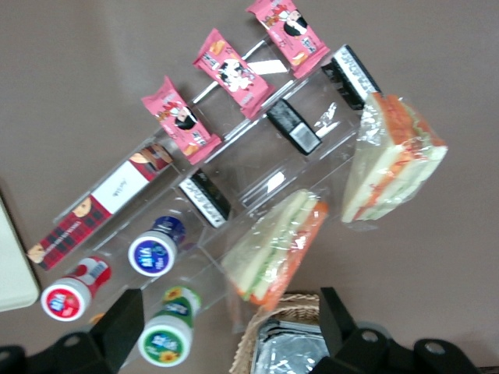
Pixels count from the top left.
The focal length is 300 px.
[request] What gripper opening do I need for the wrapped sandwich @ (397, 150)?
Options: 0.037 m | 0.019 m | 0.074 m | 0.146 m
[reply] 0.074 m
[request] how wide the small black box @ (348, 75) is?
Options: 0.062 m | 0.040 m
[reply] 0.040 m
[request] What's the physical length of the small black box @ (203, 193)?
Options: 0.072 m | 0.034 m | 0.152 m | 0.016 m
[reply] 0.072 m
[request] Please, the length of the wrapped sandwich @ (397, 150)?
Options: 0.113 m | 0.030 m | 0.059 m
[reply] 0.113 m
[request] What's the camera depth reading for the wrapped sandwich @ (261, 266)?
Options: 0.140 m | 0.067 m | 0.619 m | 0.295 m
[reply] 0.295 m
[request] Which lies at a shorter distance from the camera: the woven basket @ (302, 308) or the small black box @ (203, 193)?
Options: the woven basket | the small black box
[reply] the small black box
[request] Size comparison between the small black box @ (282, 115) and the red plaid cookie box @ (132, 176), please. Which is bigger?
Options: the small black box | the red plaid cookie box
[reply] the red plaid cookie box
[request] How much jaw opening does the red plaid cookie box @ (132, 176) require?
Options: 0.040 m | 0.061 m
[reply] 0.040 m
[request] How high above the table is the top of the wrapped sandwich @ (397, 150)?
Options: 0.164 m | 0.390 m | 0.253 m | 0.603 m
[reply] 0.253 m
